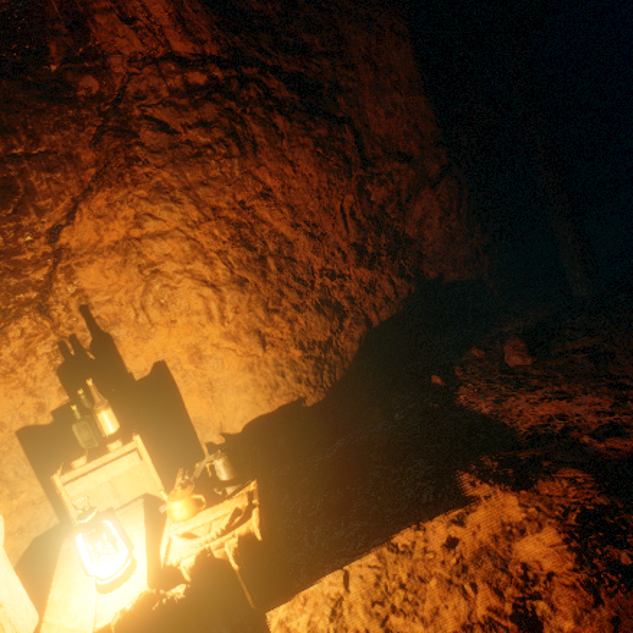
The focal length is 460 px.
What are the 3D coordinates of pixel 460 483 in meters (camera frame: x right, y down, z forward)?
(0.90, 1.03, 3.20)

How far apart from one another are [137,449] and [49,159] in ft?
8.39

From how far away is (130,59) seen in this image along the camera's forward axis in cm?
351

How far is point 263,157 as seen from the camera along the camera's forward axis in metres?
4.16

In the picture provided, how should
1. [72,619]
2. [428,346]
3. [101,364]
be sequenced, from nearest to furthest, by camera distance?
1. [72,619]
2. [101,364]
3. [428,346]

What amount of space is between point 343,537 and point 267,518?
20.1 inches

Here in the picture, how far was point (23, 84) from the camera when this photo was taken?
3.50 metres

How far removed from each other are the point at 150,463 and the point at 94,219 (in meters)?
2.08

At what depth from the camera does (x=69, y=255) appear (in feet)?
12.7

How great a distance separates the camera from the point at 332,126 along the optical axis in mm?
4409

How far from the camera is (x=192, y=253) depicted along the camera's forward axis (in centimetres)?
396

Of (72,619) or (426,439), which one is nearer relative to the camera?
(72,619)

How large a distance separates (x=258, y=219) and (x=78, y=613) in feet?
10.2

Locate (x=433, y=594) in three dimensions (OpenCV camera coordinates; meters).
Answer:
(0.58, 1.40, 2.63)

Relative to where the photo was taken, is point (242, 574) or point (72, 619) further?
point (242, 574)

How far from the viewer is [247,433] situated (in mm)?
4251

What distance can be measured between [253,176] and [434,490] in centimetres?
292

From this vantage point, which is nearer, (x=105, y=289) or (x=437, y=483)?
(x=437, y=483)

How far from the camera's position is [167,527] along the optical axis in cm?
313

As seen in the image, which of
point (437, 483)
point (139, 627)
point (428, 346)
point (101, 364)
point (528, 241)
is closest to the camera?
point (139, 627)

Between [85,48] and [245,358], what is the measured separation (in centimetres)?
299

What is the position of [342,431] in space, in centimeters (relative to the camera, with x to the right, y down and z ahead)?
(21, 102, 444)

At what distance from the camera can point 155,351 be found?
4.22 m
